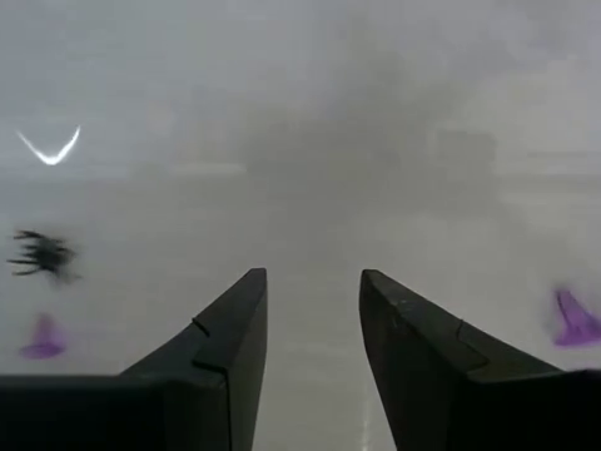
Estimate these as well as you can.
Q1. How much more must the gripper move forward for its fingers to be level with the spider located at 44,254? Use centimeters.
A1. 9.0

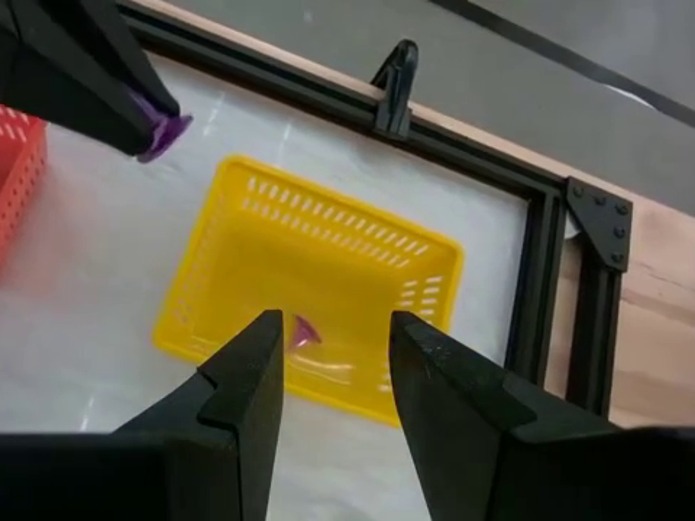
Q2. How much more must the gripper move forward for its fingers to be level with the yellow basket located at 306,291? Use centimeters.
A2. 19.0

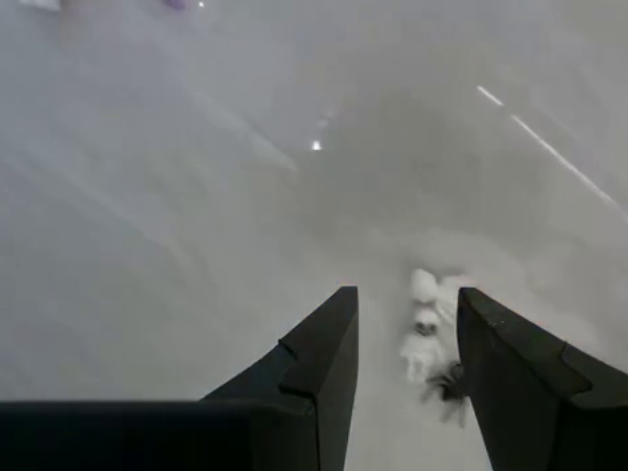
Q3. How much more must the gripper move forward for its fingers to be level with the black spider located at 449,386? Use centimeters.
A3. 6.6

